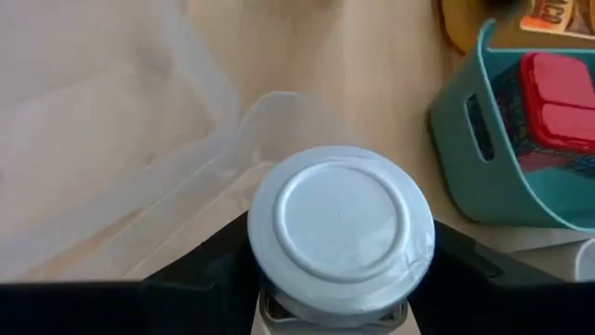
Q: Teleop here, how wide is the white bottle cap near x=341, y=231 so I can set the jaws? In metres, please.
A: My estimate is 0.043 m.
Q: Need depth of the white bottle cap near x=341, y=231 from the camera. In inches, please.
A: 2.8 in, roughly.
